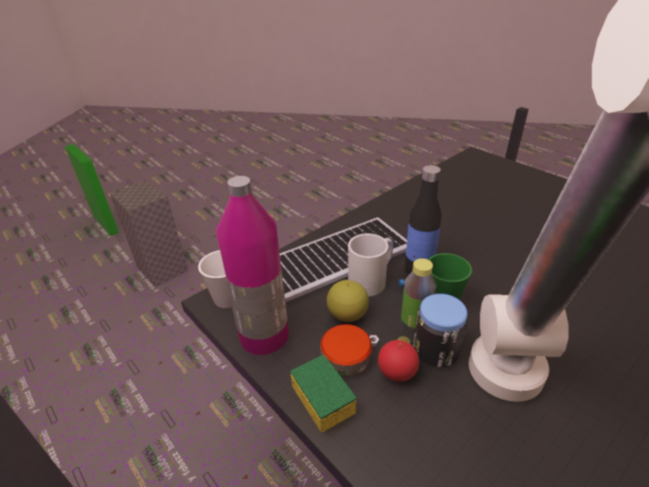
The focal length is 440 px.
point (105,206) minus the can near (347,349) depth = 161.7 centimetres
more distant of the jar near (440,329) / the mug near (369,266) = The mug
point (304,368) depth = 67.9 centimetres
